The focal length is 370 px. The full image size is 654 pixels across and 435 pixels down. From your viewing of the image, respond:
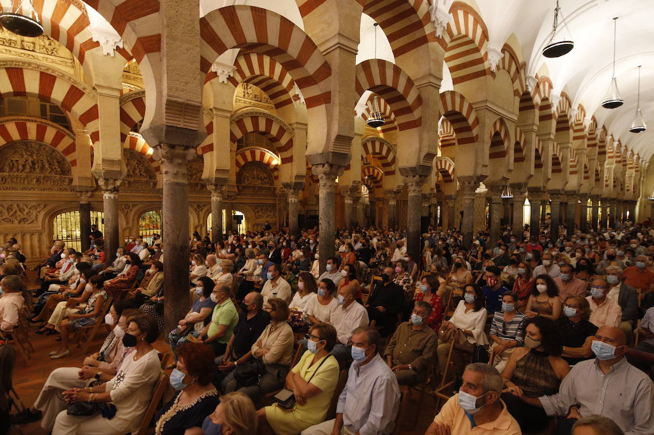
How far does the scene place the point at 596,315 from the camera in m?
3.70

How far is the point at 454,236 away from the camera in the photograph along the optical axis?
13684 mm

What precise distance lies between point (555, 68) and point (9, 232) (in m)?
18.2

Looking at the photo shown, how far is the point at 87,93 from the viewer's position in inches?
363

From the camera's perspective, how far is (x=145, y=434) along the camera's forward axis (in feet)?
7.43

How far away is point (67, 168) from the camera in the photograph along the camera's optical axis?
11.5 meters

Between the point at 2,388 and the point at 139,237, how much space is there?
11.5m

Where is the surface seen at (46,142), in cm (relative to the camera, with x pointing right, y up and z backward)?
(-810, 215, -1099)

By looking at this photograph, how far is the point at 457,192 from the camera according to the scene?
65.1 feet

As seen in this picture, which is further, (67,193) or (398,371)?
(67,193)

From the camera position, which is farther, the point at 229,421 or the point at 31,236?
the point at 31,236

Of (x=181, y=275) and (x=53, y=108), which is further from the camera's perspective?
(x=53, y=108)

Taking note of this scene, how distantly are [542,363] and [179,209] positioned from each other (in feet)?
13.4

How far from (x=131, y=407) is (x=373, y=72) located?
655 centimetres

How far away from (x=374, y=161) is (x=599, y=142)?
11692 millimetres

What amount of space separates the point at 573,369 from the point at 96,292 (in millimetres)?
5150

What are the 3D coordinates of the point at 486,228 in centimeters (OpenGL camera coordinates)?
(840, -61, -1920)

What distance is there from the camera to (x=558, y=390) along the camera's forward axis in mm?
2308

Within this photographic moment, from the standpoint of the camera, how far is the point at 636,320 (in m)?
4.03

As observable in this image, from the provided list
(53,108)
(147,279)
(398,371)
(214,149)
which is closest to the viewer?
(398,371)

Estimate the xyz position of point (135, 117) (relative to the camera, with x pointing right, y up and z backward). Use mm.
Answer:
(-5400, 2822, -10708)

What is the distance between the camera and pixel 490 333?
3.47 metres

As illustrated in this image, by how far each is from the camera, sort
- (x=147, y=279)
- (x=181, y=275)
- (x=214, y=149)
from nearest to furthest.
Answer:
1. (x=181, y=275)
2. (x=147, y=279)
3. (x=214, y=149)
